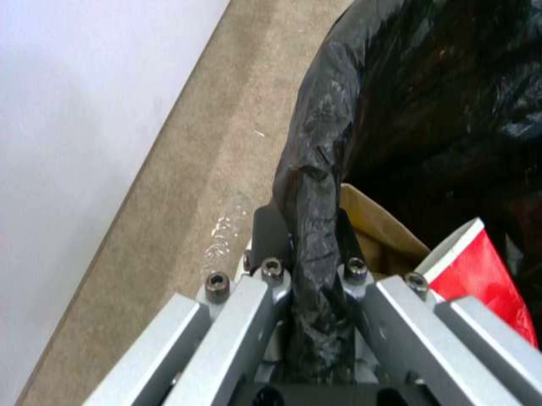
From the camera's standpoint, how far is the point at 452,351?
0.212 ft

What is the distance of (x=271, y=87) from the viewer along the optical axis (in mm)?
731

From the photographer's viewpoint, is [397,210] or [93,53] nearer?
[397,210]

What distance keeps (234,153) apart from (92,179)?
276 mm

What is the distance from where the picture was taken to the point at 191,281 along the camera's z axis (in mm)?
507

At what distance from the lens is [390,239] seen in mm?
217

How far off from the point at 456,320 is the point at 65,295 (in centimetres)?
56.5

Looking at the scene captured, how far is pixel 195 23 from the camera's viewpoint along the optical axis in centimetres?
68.1

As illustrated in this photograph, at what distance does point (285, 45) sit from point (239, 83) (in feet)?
0.60

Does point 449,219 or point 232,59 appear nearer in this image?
point 449,219

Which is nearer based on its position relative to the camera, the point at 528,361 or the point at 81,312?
the point at 528,361

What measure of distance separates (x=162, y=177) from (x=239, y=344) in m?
0.57

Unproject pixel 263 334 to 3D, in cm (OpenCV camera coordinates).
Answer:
(-0.2, 3.1, 8.6)

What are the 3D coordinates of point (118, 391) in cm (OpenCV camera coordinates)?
(-3.4, 3.2, 6.1)

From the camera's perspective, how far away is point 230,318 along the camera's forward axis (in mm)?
77

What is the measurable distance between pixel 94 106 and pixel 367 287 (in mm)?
487

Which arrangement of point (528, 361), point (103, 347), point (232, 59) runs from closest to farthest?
point (528, 361) → point (103, 347) → point (232, 59)

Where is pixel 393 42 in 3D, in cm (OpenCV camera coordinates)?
(6.2, -6.0, 14.1)

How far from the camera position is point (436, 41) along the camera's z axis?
0.507 feet

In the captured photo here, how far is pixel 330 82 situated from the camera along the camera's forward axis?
0.11 meters

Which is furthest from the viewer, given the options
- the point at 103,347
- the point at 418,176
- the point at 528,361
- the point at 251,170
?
the point at 251,170

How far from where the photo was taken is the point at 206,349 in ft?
0.23

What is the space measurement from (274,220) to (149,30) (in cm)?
53.0
